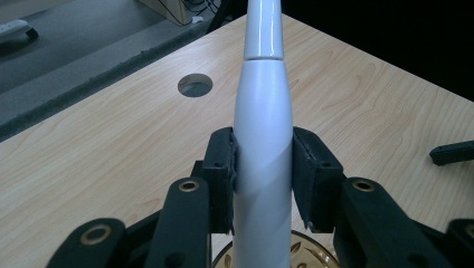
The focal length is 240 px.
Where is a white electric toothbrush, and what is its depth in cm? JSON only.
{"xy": [264, 116], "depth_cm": 9.1}
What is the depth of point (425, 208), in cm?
24.3
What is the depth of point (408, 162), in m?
0.274
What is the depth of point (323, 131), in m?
0.298
